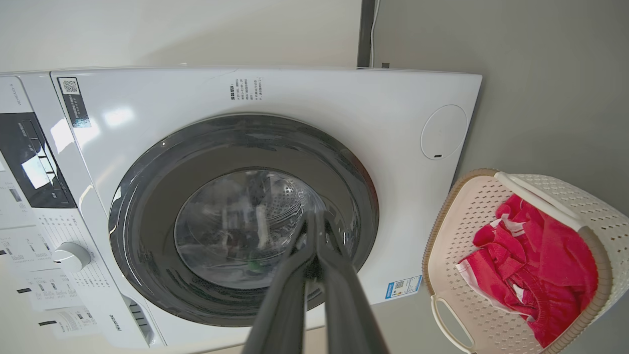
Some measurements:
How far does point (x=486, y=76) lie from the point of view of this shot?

45.7 cm

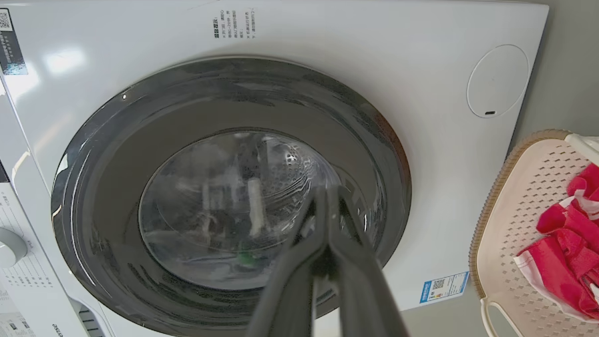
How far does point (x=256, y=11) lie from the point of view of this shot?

36.8 cm

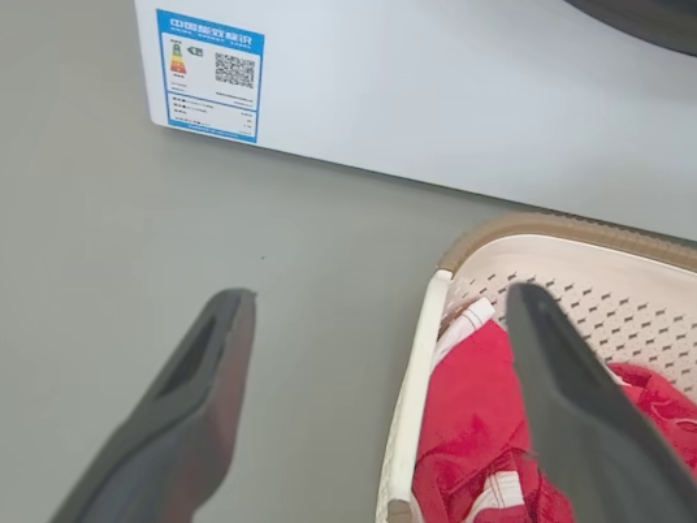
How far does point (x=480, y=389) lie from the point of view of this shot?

36.5 cm

